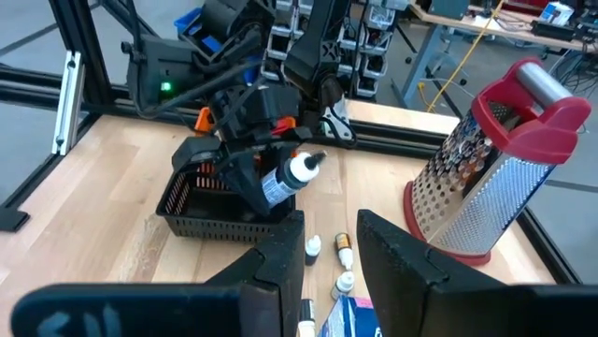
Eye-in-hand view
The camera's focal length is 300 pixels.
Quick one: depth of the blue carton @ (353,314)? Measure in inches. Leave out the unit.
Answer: 9
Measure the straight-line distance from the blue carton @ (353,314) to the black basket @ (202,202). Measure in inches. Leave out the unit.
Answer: 11
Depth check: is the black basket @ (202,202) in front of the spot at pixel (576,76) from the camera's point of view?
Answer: yes
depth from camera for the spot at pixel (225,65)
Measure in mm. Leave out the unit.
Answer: 325
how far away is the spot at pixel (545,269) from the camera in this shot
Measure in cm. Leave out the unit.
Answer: 44
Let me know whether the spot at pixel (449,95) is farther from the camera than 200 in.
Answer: no
